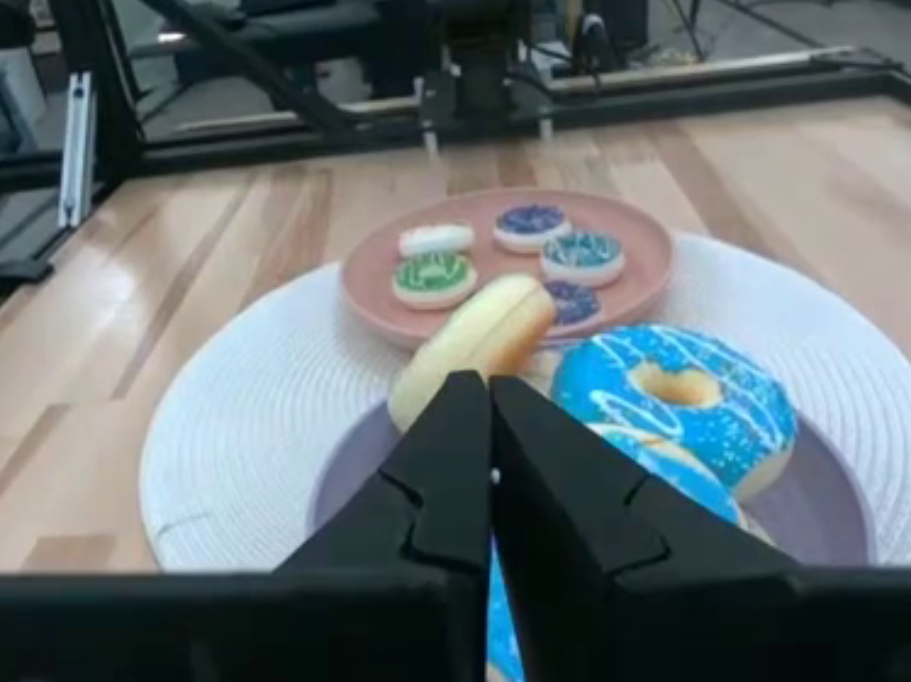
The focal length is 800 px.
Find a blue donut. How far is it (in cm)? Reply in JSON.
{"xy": [734, 432], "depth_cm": 24.8}
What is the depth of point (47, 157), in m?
0.78
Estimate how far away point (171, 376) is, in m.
0.44
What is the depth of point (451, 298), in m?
0.45
